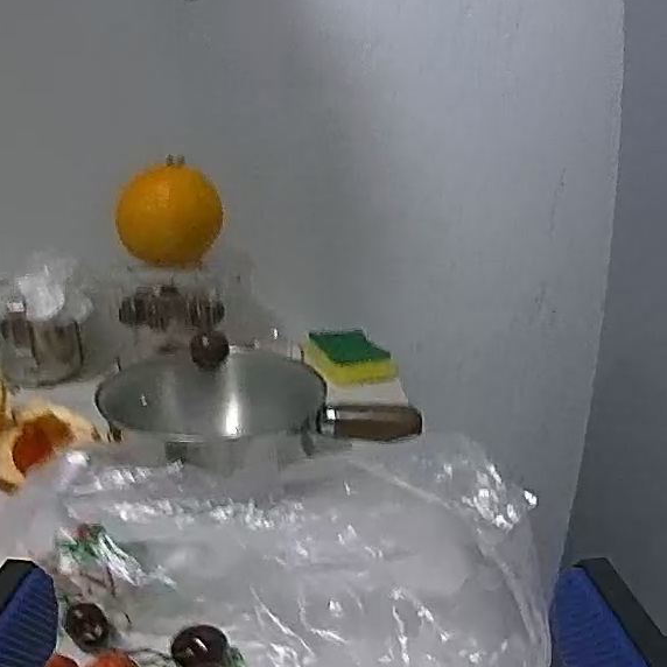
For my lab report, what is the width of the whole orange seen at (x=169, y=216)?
3.6 inches

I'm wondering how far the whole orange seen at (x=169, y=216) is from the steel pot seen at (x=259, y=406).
7.1 inches

